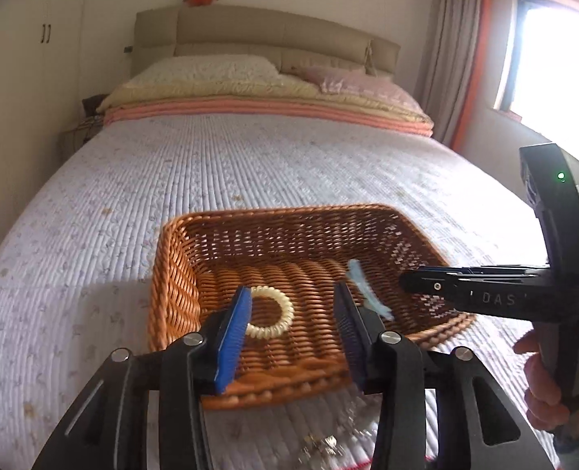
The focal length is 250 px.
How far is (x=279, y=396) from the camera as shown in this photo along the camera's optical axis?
12.6 cm

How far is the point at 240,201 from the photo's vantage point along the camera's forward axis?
0.396m

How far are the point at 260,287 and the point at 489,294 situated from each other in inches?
7.39

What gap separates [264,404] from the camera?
0.405ft

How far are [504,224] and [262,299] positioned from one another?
0.694 metres

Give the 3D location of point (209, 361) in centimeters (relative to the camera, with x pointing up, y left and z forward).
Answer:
(-3.7, 2.3, 6.4)

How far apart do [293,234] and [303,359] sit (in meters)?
0.137

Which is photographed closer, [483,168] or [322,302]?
[322,302]

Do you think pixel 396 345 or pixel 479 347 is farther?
pixel 479 347

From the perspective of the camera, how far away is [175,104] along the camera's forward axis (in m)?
0.835

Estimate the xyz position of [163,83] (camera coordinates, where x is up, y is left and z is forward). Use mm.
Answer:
(618, 521, 801)

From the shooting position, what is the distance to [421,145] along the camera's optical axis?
1040mm

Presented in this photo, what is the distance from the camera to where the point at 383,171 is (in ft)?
2.023

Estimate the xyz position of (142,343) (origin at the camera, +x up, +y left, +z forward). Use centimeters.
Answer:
(-10.0, 13.5, 18.8)

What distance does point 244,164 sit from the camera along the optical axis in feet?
1.694

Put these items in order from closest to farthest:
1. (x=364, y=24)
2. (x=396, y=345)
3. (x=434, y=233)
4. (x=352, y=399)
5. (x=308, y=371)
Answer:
(x=396, y=345), (x=308, y=371), (x=352, y=399), (x=434, y=233), (x=364, y=24)

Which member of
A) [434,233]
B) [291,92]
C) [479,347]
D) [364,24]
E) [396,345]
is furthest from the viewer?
[364,24]

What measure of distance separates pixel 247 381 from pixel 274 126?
82.7 cm

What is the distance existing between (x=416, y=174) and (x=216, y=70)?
0.900m

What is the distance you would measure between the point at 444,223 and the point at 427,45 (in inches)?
86.26

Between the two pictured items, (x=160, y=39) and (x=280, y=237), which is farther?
(x=160, y=39)

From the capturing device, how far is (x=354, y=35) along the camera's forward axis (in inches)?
51.58

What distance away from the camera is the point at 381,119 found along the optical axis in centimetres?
115.0
